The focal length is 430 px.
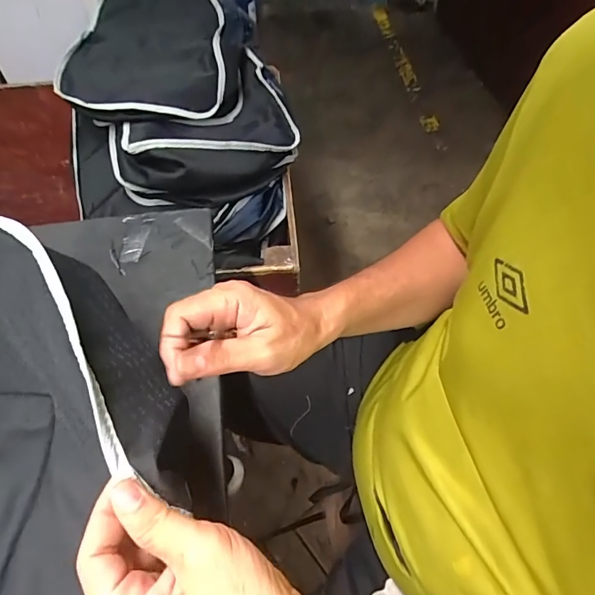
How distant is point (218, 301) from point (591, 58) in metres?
0.259

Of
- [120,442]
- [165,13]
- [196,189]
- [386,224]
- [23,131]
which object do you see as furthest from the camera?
[386,224]

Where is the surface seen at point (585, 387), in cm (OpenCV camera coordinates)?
(14.2, 4.4, 22.3)

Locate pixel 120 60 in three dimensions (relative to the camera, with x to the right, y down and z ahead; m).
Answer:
(-0.341, -0.458, 0.796)

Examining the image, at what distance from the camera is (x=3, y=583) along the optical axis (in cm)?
28.9

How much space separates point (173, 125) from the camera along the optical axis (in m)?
0.776

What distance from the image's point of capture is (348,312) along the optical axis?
37.4 cm

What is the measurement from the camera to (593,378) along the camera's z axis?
0.220 m

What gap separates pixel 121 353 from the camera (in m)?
0.326

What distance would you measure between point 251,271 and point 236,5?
194.3 centimetres

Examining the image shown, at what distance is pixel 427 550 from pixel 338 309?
0.188 m

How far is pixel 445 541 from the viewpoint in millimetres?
316

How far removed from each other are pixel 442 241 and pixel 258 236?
39.8 centimetres

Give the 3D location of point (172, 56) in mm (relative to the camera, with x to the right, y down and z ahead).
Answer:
(-244, -467, 805)

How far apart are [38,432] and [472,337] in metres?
0.327

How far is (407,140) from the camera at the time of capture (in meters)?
1.861

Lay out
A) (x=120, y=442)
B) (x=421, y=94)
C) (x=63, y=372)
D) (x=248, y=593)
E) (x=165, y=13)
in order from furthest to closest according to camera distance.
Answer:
(x=421, y=94) → (x=165, y=13) → (x=63, y=372) → (x=120, y=442) → (x=248, y=593)

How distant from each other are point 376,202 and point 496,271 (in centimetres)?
148.7

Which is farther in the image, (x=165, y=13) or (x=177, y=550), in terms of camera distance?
(x=165, y=13)

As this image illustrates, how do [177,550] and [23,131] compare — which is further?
[23,131]

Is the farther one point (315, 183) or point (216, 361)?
point (315, 183)

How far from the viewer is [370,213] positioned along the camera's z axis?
1.671 m

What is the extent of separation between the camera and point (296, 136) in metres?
0.742
